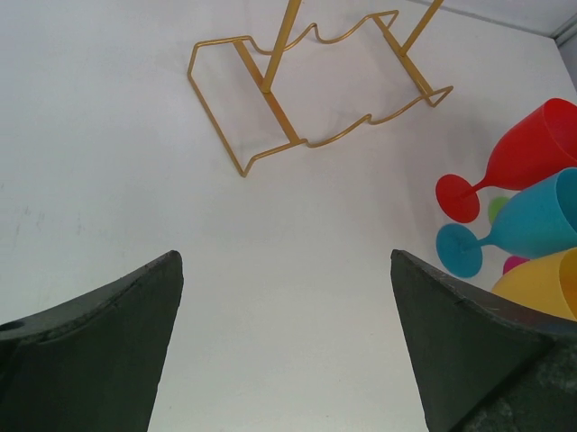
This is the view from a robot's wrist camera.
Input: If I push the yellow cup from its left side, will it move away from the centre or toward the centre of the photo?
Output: Away from the centre.
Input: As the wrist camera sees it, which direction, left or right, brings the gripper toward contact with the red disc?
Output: Right.
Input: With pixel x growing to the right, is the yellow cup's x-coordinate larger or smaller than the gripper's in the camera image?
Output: Larger.
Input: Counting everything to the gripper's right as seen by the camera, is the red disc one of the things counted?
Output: Yes.
